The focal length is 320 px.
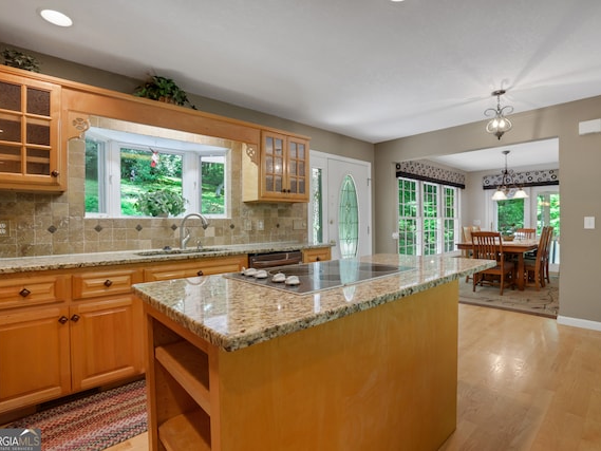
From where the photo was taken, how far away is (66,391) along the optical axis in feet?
6.43

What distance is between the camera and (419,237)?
6.45 meters

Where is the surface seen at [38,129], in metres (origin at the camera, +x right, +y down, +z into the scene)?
(-1.67, -0.61, 2.11)

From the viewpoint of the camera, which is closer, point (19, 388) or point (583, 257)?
point (19, 388)

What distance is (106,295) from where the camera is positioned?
6.87 ft

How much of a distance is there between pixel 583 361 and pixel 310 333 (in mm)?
2737

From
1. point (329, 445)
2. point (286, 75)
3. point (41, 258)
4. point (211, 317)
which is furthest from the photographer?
point (286, 75)

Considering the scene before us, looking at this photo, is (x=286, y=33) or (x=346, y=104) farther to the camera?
(x=346, y=104)

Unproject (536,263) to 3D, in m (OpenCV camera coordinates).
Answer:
(3.53, 0.57, 4.67)

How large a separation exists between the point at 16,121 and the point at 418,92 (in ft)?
10.2

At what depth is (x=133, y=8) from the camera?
1870mm

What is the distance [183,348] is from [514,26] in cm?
258

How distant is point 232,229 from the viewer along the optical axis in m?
3.39

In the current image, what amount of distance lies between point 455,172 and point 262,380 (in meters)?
7.87

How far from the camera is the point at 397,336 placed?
1290 mm

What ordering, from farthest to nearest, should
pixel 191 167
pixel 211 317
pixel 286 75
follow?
pixel 191 167, pixel 286 75, pixel 211 317

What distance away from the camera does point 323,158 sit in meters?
4.27

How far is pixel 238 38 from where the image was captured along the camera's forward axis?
2.16m

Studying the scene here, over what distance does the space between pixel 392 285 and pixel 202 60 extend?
2.23 m

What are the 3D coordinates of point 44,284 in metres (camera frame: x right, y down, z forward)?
(-1.47, 0.34, 1.90)

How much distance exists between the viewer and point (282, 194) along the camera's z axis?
3.40m

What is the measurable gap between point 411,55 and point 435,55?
0.59 ft

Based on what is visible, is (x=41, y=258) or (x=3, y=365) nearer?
(x=3, y=365)
